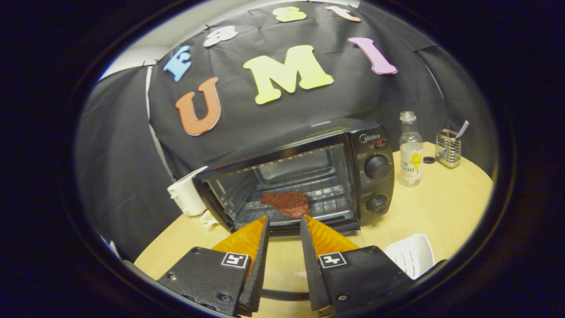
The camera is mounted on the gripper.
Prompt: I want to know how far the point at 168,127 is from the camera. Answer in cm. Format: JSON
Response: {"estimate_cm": 64}

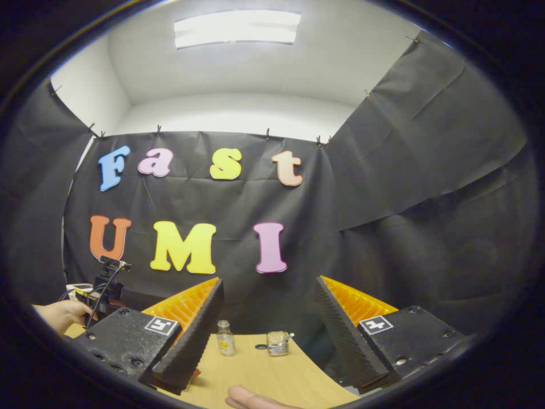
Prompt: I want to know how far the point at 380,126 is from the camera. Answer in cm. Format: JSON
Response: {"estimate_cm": 77}

